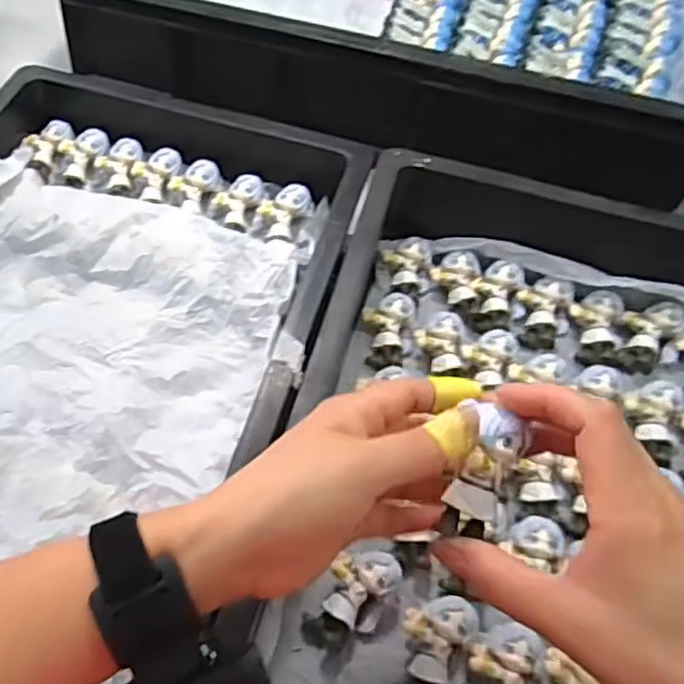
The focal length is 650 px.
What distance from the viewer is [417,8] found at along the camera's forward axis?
64.6cm

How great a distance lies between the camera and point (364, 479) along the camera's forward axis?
25.7 centimetres

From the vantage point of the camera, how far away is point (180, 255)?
0.452 m

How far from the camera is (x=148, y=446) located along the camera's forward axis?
38.8 cm

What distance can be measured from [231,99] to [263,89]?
3.6 cm

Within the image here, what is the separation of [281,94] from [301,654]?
17.98 inches

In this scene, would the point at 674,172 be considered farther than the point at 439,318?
Yes

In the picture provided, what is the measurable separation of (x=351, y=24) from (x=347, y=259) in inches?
13.19

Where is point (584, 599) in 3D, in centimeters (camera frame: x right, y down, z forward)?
(8.2, 9.3, 26.5)

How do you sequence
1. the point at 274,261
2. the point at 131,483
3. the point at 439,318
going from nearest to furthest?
the point at 131,483
the point at 274,261
the point at 439,318

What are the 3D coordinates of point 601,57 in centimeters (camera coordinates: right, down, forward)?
(21.5, -25.3, 64.2)

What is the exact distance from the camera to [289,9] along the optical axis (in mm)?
645

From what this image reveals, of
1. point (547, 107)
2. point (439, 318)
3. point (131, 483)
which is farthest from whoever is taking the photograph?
point (547, 107)

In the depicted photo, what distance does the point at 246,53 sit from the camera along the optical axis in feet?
1.814

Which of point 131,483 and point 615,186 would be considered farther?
point 615,186

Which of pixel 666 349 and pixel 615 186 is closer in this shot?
pixel 666 349

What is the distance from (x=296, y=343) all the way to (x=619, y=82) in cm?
41.3

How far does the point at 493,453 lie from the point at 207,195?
1.050ft

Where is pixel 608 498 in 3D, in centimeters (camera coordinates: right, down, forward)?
(9.2, 5.7, 27.1)

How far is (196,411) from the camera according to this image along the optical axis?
0.408 meters

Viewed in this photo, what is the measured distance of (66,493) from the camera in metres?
0.369

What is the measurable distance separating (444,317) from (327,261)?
11.2cm

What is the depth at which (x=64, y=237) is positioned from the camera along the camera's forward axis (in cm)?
44.6
